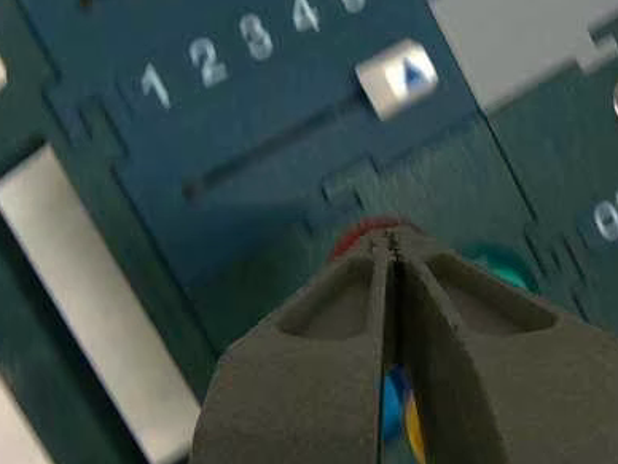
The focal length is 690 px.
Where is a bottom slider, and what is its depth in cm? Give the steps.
Position in the image: (395, 78)
Edge pixels: (366, 96), (428, 61)
Span in pixels = √((428 − 366)² + (96 − 61)²) = 71 px
Physical span ≈ 2.1 cm
Distance = focal length × physical span ÷ span in pixels = 690 × 2.1 ÷ 71 = 20.4 cm
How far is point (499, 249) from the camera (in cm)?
20.6
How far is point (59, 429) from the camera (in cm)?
17.0
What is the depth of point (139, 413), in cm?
25.8
